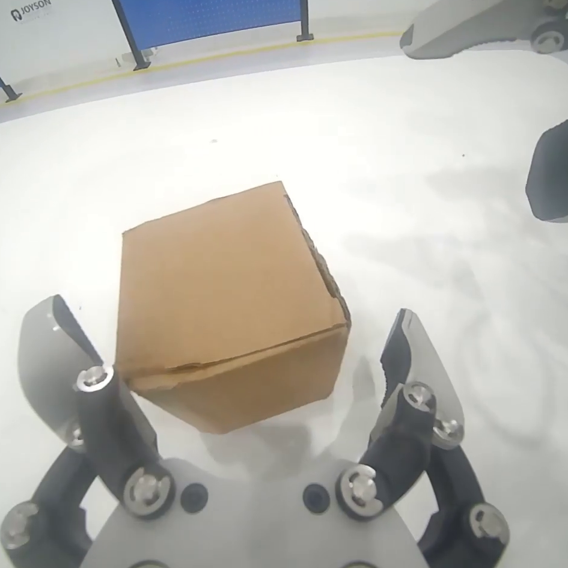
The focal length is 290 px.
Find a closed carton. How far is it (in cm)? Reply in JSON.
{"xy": [223, 296], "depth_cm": 10.6}
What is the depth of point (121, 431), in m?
0.07
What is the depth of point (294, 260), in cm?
10.8
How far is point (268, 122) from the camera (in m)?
0.33
